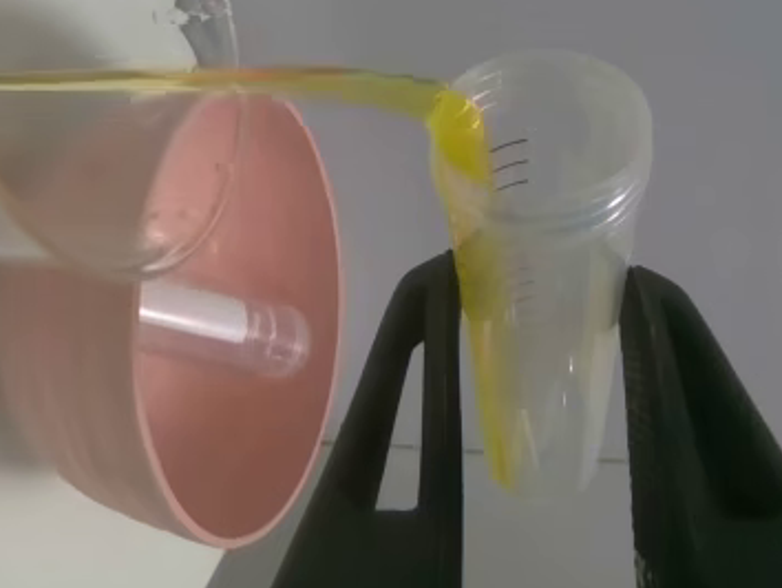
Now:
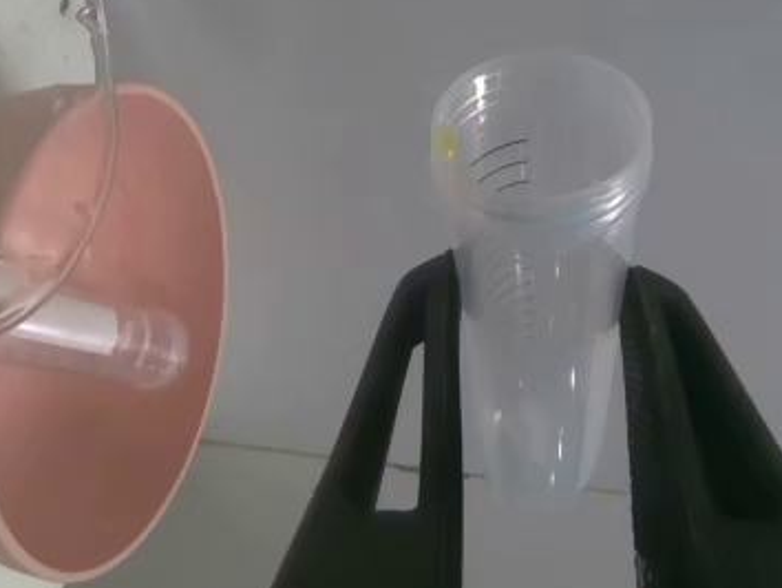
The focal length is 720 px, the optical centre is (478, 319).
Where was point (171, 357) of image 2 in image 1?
[295, 347]
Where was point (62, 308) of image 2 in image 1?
[197, 300]
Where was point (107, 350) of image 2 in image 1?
[239, 339]
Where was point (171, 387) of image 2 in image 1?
[296, 376]
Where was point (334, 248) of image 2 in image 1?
[438, 237]
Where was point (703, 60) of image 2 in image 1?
out of view
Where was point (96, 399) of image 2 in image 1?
[232, 389]
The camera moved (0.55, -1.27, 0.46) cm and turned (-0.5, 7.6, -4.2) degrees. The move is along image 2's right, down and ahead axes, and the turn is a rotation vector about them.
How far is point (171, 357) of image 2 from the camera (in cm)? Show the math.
Same point in image 1: (295, 347)
Lens distortion: small
Corrected for the turn = (295, 347) rotated by (0.5, -7.6, 4.2) degrees = (188, 324)
Disparity in y = 324 - 357 = -33 px
Pixels from centre = 324 - 319 = 5 px
Depth = (focal length * move down - pixels from centre * move ahead) / disparity = (720 * (-1.27) - 5 * 0.46) / (-33) = (-914.4 - 2.3) / (-33) = -916.7 / (-33) = 27.8 cm
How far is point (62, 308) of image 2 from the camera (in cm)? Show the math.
Same point in image 1: (197, 300)
Lens distortion: small
Corrected for the turn = (197, 300) rotated by (0.5, -7.6, 4.2) degrees = (83, 267)
Disparity in y = 267 - 308 = -41 px
Pixels from centre = 267 - 319 = -52 px
Depth = (focal length * move down - pixels from centre * move ahead) / disparity = (720 * (-1.27) - (-52) * 0.46) / (-41) = (-914.4 - (-23.92)) / (-41) = -890.48 / (-41) = 21.7 cm
